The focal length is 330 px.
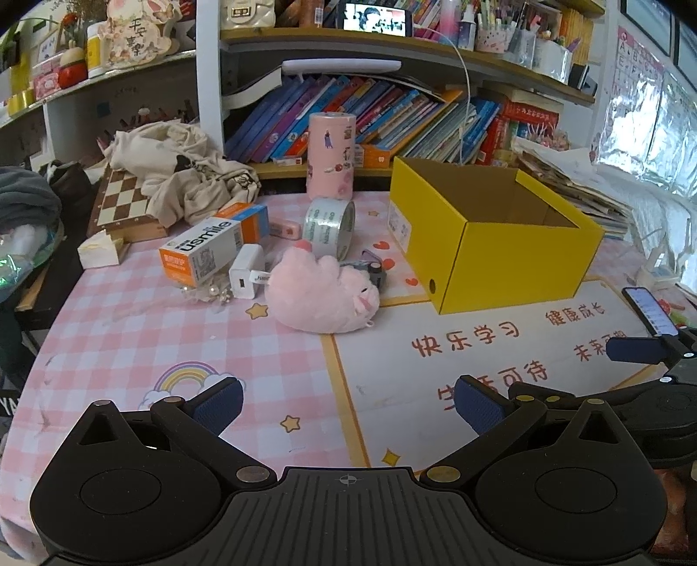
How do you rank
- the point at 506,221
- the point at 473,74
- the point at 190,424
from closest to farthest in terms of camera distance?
1. the point at 190,424
2. the point at 506,221
3. the point at 473,74

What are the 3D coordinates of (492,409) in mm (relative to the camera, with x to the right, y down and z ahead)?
(51, 39, 104)

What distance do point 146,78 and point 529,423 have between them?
100.4 cm

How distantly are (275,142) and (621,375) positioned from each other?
740 millimetres

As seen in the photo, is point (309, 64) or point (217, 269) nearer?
point (217, 269)

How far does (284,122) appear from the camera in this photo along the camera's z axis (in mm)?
601

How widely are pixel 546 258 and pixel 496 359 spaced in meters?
0.142

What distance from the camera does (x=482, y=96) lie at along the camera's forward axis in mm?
730

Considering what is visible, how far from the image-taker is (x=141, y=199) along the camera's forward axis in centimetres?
44.0

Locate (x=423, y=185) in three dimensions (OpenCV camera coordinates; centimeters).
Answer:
(8.7, -13.8, 36.7)

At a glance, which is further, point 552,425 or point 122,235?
point 122,235

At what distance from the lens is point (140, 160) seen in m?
0.399

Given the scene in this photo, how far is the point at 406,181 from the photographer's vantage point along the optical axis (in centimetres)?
41.8

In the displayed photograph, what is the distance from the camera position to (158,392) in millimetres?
260

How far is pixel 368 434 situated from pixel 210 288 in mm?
229

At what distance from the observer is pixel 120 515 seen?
0.039 meters

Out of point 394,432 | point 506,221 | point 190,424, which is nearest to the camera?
point 190,424

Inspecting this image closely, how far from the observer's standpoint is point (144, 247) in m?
0.446

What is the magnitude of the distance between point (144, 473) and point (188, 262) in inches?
11.59

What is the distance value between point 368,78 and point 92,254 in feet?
2.051

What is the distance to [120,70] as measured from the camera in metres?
0.396

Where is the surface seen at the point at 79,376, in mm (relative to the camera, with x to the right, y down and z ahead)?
(-292, 82, 254)

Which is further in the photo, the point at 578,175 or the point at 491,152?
the point at 491,152
